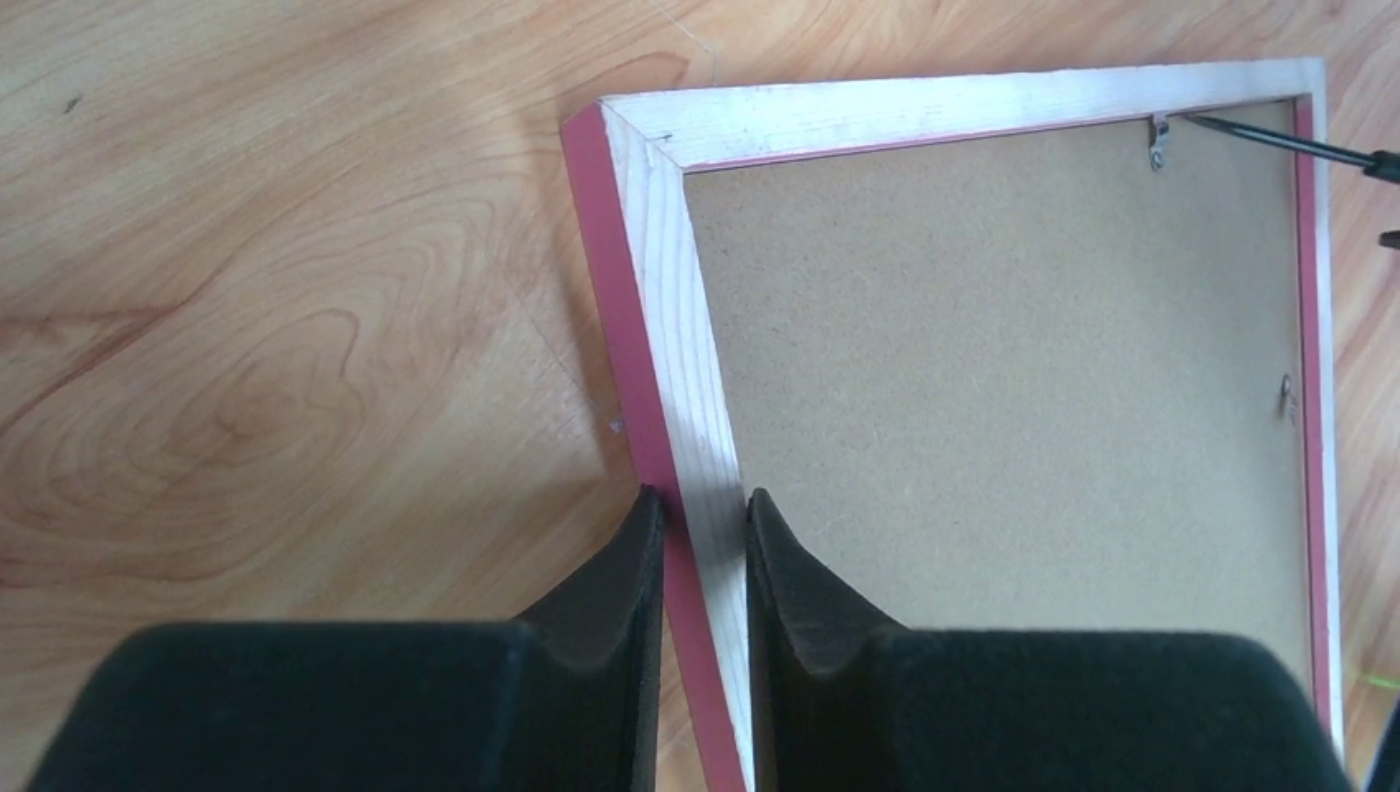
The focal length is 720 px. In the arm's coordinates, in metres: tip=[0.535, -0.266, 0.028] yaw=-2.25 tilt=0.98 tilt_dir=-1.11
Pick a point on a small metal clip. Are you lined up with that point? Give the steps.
Small metal clip: pixel (1159, 119)
Spot straight below the gripper: (709, 491)
Offset right in the image ≈ 0.178 m
Offset up in the image ≈ 0.115 m
Image right, in the arm's axes = (cos(yaw), sin(yaw)) = (cos(-2.25), sin(-2.25)) = (-0.628, -0.778)
Image up, in the arm's axes = (-sin(yaw), cos(yaw)) = (0.778, -0.628)
Move = offset right × image right + offset up × image up = 0.178 × (-0.628, -0.778) + 0.115 × (0.778, -0.628) = (-0.022, -0.211) m
Goal = tip + move = (0.535, -0.266) + (-0.022, -0.211) = (0.513, -0.477) m
Length of the move = √((-0.022)² + (-0.211)²) = 0.212 m
Lined up (within 0.02 m)? 0.212 ≥ 0.02, so no
